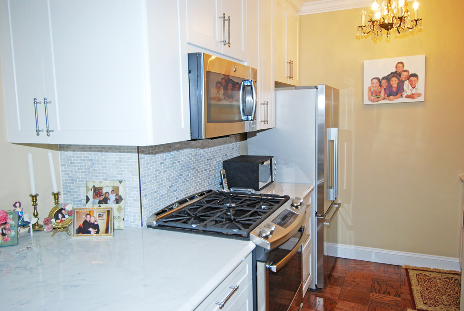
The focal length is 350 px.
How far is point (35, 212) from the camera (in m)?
1.823
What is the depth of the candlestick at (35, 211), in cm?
185.9
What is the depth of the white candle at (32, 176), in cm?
183.8
